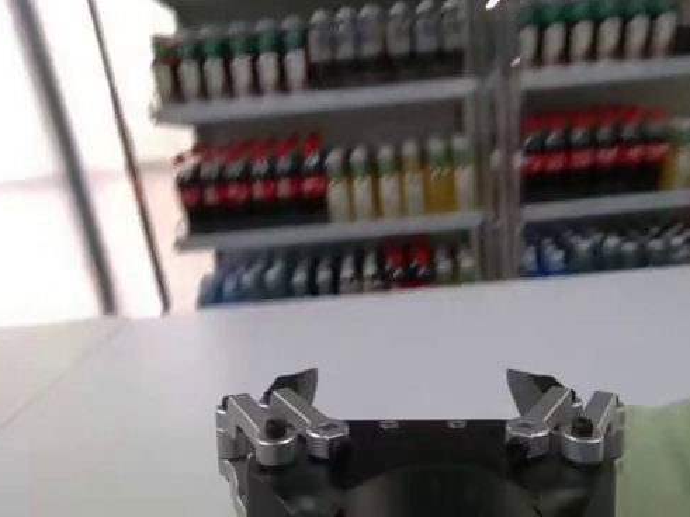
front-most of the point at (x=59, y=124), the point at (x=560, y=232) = point at (x=560, y=232)
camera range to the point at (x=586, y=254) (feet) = 4.2
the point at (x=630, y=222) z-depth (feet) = 4.8
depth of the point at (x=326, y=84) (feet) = 4.2
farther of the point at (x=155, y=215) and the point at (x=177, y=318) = point at (x=155, y=215)
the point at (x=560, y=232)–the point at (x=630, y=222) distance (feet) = 0.9
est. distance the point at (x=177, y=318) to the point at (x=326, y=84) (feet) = 2.8
